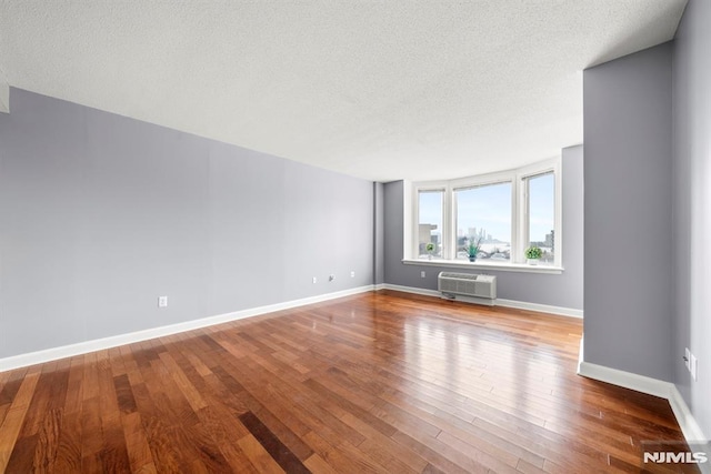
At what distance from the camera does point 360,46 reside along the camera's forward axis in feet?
6.13

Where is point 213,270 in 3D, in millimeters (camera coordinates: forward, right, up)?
(3650, -1930, -454)

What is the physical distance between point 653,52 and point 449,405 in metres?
2.86

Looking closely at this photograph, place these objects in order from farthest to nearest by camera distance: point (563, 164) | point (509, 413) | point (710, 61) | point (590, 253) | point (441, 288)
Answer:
1. point (441, 288)
2. point (563, 164)
3. point (590, 253)
4. point (509, 413)
5. point (710, 61)

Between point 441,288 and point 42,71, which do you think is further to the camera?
point 441,288

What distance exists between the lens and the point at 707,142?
131 cm

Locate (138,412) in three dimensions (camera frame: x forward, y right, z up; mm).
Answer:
(1779, -1442, -1165)

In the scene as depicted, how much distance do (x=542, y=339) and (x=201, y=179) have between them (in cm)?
462

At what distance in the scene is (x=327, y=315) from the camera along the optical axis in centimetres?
402

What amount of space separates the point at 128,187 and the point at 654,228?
482 centimetres

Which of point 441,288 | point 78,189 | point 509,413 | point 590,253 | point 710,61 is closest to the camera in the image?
point 710,61

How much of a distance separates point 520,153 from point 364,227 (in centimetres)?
319

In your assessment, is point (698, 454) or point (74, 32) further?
point (74, 32)

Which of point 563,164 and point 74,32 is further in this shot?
point 563,164

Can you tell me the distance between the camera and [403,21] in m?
1.66

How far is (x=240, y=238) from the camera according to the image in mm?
3926

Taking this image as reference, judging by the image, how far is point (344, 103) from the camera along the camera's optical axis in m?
2.66

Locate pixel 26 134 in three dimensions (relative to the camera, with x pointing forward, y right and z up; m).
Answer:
(2.48, -3.05, 0.95)

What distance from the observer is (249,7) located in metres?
1.58

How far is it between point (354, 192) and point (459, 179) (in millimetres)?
2259

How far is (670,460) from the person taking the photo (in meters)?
1.34

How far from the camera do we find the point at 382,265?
634 cm

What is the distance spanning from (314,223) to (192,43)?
10.9ft
